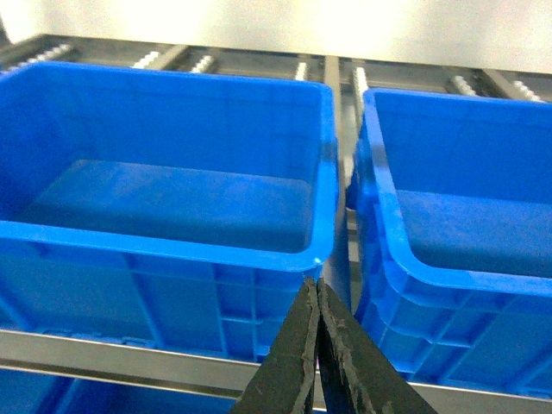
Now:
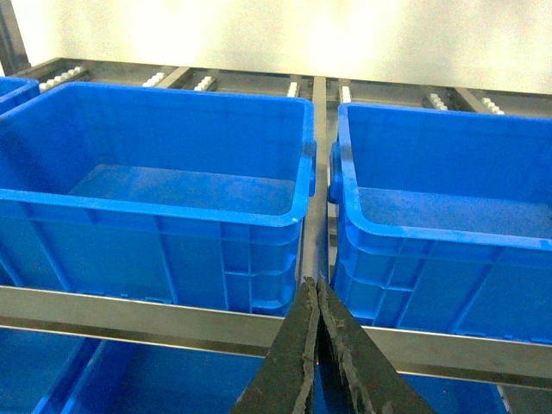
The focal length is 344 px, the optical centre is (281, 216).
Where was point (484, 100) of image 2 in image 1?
[515, 83]
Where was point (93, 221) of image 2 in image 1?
[45, 254]
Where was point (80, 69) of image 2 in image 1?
[67, 47]
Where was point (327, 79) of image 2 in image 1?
[340, 59]
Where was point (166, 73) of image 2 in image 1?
[162, 52]
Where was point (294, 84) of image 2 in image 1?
[303, 64]
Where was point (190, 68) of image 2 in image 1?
[187, 46]
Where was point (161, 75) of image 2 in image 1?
[156, 54]
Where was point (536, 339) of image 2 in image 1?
out of view
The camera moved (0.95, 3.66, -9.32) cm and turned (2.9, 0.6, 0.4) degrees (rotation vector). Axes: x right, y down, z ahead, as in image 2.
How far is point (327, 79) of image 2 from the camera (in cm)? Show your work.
Match in image 1: (340, 59)
Lens distortion: small
Without the rotation = (340, 59) rotated by (-2.9, -0.6, -0.4) degrees = (334, 79)
Parallax in x = 334 - 327 = 7 px, too small to triangulate
Depth by eye ≈ 114.9 cm
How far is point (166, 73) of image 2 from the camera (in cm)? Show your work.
Match in image 1: (162, 52)
Lens distortion: small
Without the rotation = (162, 52) rotated by (-2.9, -0.6, -0.4) degrees = (160, 73)
Parallax in x = 160 - 166 = -6 px, too small to triangulate
Depth by eye ≈ 116.4 cm
